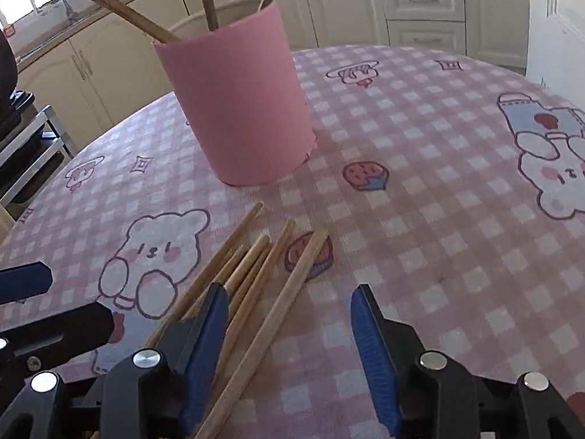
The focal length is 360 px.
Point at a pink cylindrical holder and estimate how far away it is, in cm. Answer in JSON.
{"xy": [232, 77], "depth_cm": 18.6}
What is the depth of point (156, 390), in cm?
7.1
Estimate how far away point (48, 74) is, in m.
1.233
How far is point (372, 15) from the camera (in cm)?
158.3
